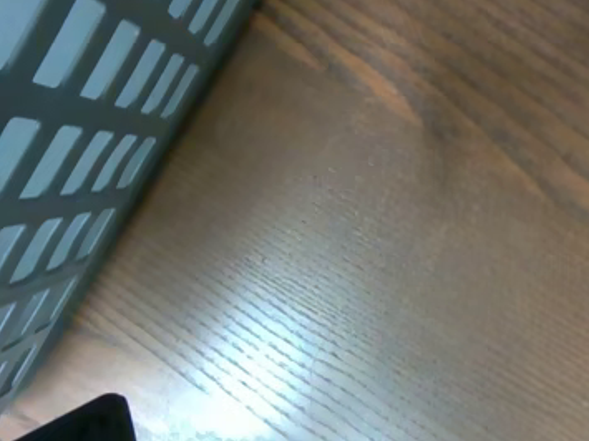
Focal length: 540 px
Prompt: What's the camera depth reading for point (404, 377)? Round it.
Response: 28 centimeters

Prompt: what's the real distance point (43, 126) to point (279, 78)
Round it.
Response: 15 centimeters

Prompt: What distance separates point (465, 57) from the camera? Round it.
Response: 27 centimeters

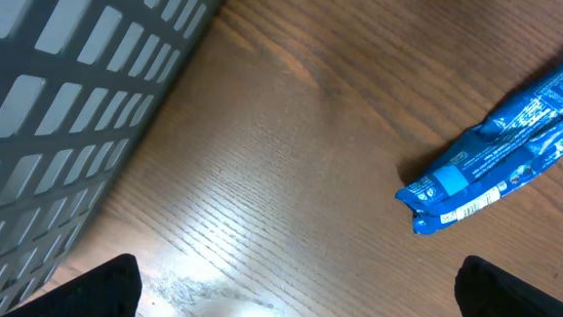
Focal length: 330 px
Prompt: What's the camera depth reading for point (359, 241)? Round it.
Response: 29 centimeters

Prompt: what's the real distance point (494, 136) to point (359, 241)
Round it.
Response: 14 centimeters

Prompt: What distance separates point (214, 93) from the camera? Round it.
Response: 28 centimeters

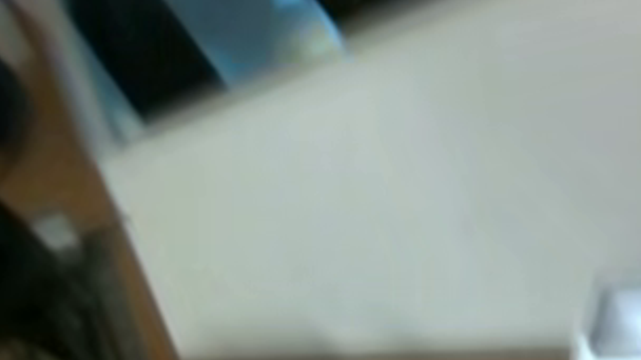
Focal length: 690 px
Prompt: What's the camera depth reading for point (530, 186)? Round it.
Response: 65 centimeters

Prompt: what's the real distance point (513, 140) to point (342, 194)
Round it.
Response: 23 centimeters

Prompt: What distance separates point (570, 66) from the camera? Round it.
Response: 60 centimeters

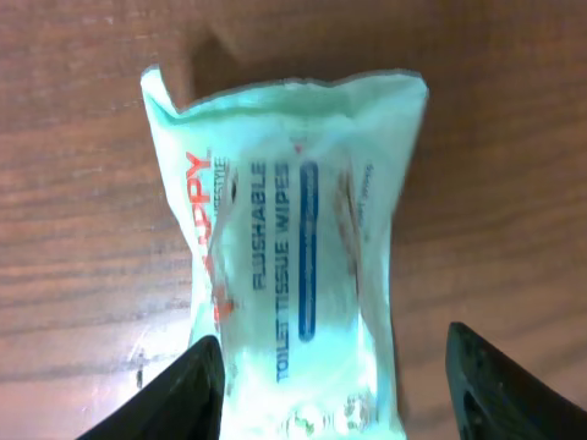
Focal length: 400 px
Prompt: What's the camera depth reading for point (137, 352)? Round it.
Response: 14 centimeters

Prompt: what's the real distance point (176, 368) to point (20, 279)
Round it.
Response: 10 centimeters

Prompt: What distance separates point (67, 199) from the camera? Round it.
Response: 14 centimeters

